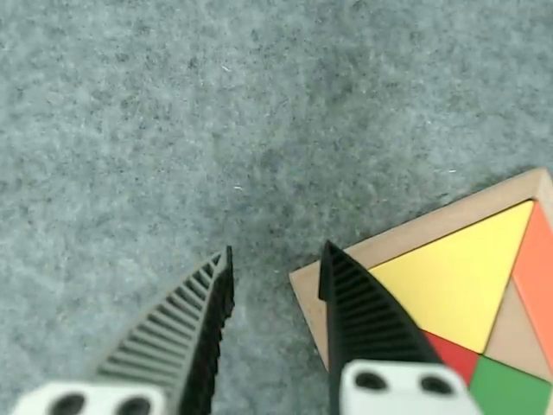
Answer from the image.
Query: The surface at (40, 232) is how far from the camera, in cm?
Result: 13.8cm
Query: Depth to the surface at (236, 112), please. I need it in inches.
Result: 5.9in
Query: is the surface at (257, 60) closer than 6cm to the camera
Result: nope
